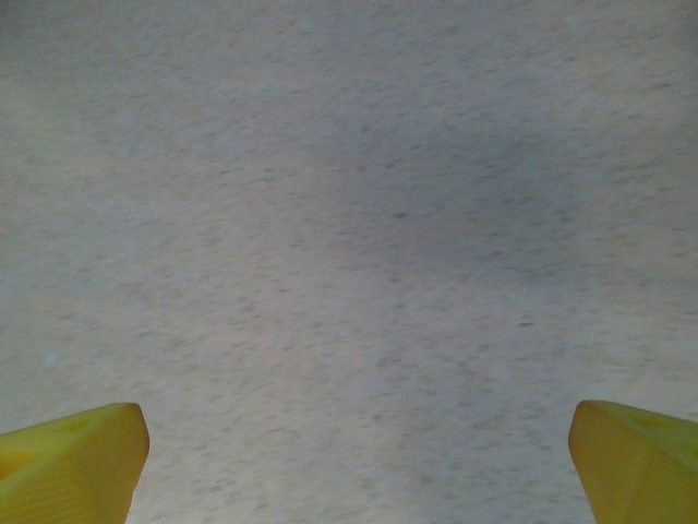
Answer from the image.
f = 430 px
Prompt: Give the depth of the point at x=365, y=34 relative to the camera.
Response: Roughly 336 millimetres from the viewpoint.

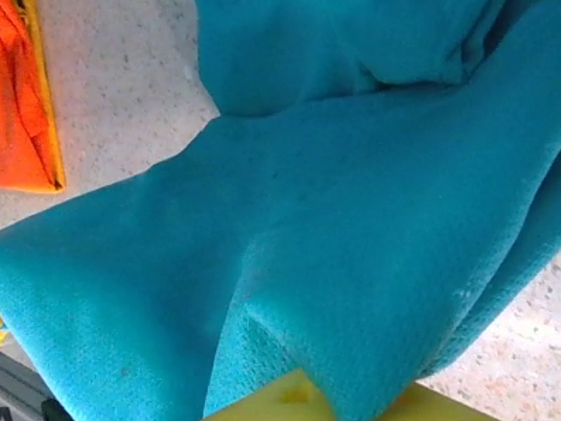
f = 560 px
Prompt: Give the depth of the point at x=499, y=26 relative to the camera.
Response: Roughly 185 millimetres from the viewpoint.

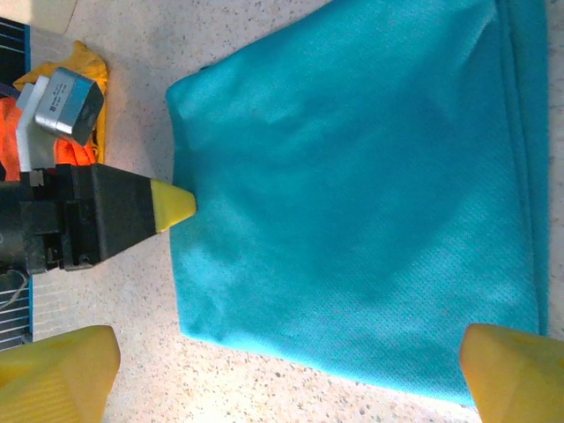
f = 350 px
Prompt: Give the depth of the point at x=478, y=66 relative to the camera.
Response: Roughly 147 millimetres from the viewpoint.

